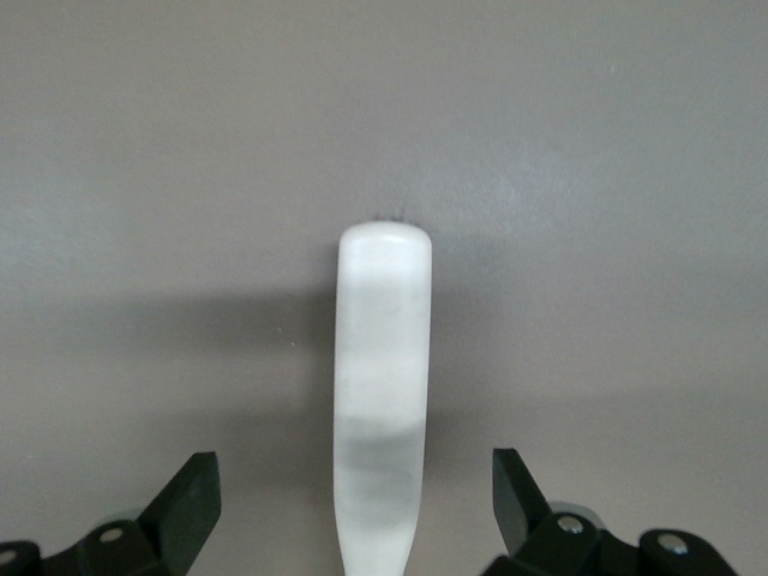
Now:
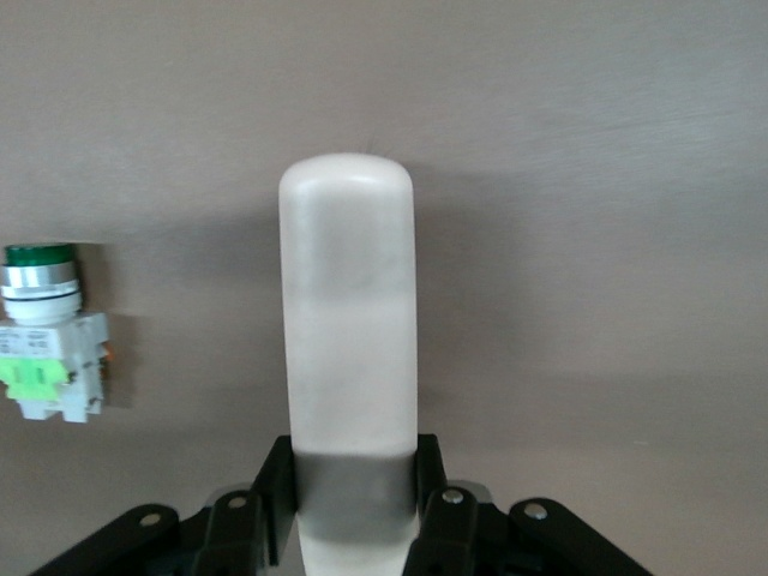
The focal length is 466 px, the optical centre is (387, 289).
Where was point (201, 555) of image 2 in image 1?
on the gripper
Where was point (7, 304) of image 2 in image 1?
out of view
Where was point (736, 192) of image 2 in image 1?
[54, 253]
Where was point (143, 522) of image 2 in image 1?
on the gripper
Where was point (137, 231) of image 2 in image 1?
out of view
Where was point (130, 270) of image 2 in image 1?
out of view
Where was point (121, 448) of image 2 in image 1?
out of view
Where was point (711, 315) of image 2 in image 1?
[52, 345]
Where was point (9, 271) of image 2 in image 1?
out of view
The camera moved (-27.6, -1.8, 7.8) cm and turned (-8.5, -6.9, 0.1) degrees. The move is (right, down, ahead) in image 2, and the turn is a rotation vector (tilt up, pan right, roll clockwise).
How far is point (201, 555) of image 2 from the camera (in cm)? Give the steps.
Same point in image 1: it moves with the camera, so can't triangulate
Depth ≈ 8.9 cm
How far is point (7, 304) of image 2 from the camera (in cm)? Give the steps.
Same point in image 1: out of view, so can't triangulate
Depth ≈ 20.1 cm
